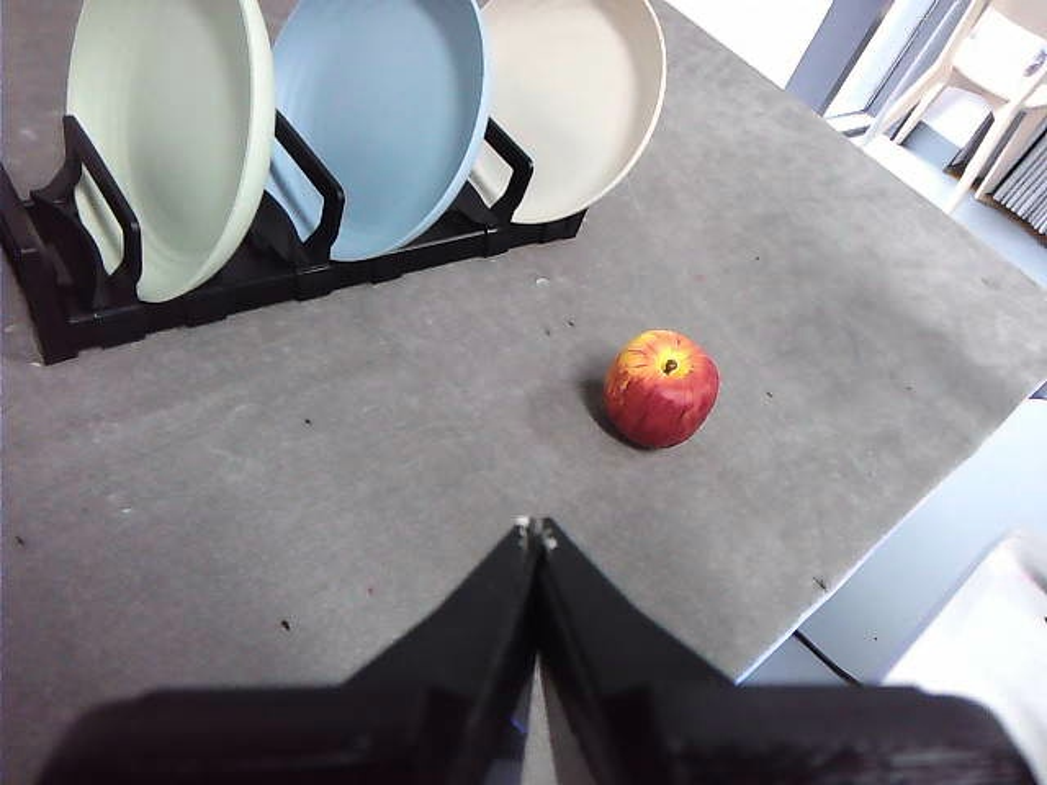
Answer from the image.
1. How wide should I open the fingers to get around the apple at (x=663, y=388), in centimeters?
6.9 centimeters wide.
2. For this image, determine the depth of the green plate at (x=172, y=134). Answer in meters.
Approximately 0.428 meters.
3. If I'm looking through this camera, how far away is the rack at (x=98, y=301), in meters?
Somewhere near 0.411 meters.
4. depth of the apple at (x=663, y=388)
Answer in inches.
The apple at (x=663, y=388) sits about 18.0 inches away.
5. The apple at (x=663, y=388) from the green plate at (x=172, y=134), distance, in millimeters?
Around 323 millimeters.
